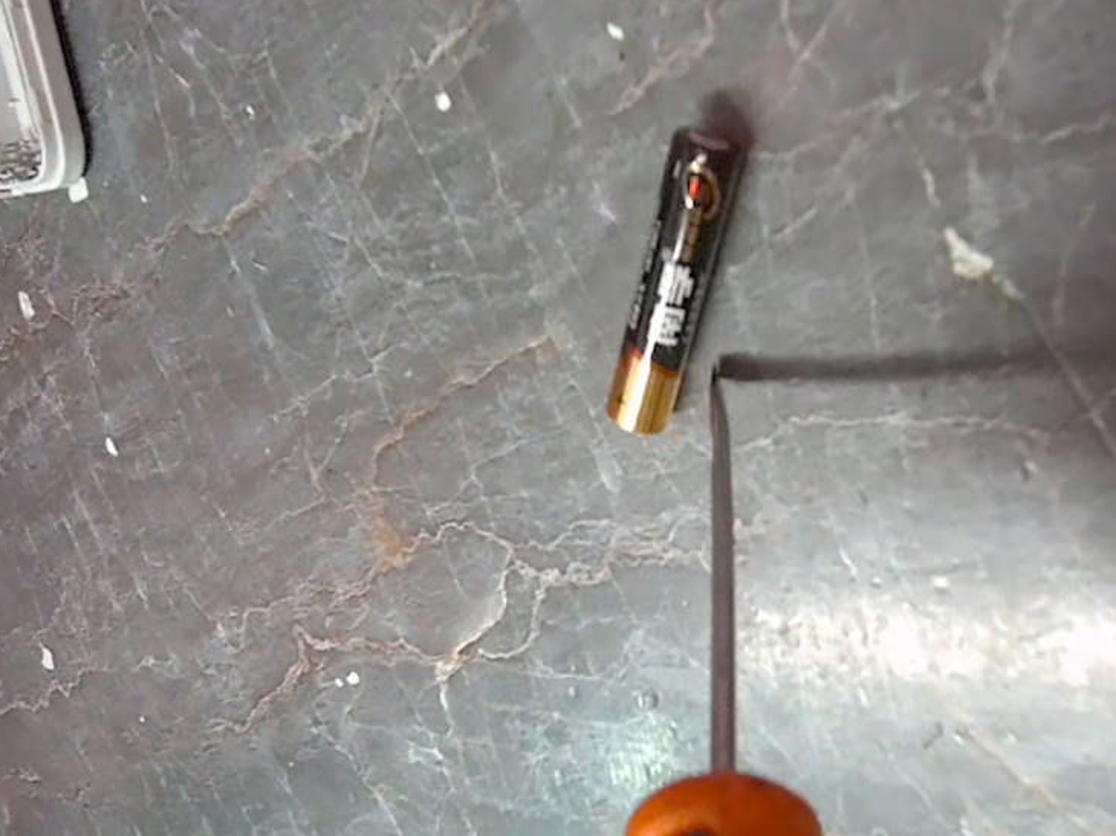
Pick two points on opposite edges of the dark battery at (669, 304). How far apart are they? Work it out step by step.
Physical size ≈ 4.4 cm
Edge pixels: (638, 433), (711, 132)
Size in the image = √((711 − 638)² + (433 − 132)²) = 310 px
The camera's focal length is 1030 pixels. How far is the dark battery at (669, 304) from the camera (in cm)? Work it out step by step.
Distance from the camera = focal length × physical size ÷ size in the image = 1030 × 4.4 ÷ 310 = 14.6 cm
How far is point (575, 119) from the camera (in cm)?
16.2
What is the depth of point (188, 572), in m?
0.266
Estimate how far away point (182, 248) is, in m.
0.228
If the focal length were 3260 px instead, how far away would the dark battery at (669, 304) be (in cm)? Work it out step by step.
Distance from the camera = focal length × physical size ÷ size in the image = 3260 × 4.4 ÷ 310 = 46.3 cm
